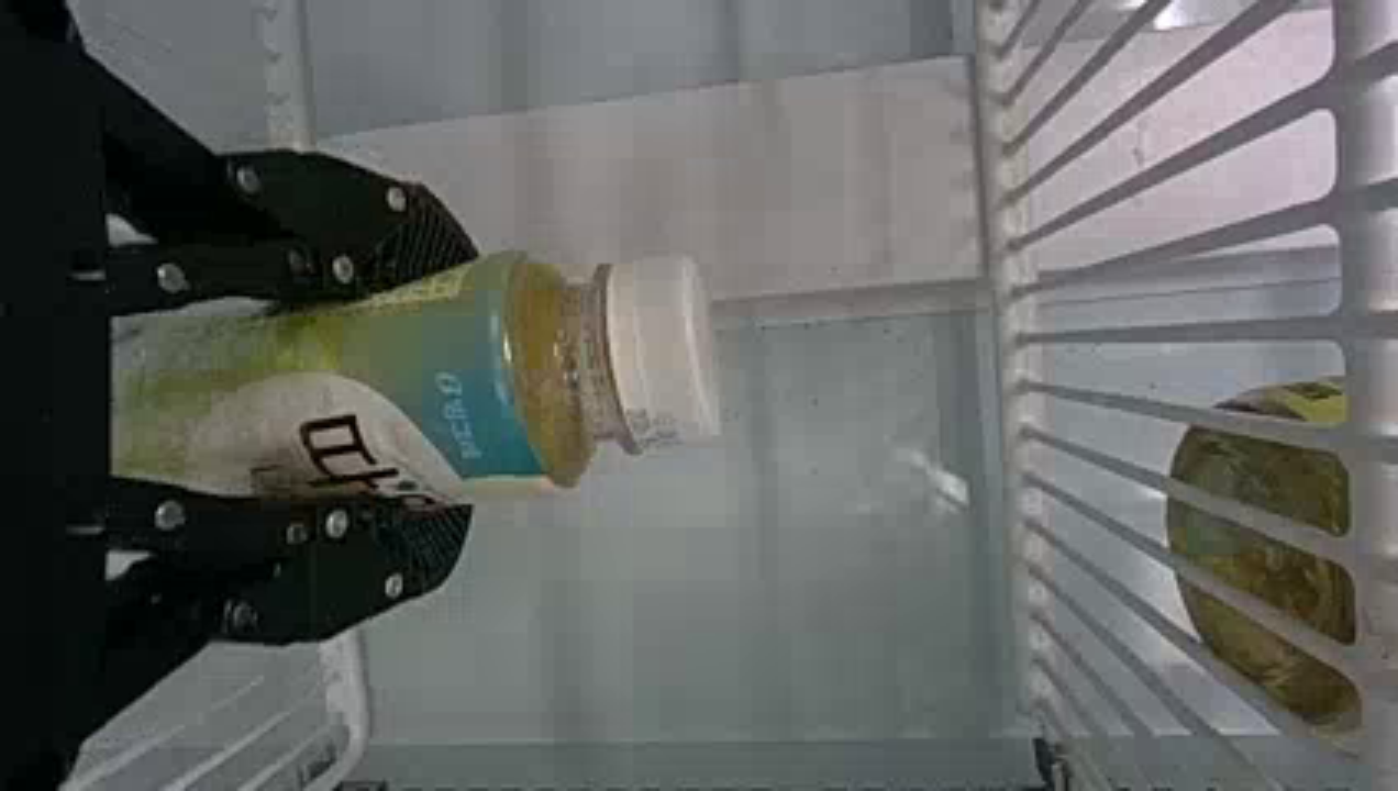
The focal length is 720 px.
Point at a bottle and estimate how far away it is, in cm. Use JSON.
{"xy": [440, 393], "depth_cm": 13.5}
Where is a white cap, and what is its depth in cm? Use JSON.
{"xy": [657, 298], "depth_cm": 14.2}
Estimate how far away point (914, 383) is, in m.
0.289
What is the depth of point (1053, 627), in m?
0.246
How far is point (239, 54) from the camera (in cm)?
29.4
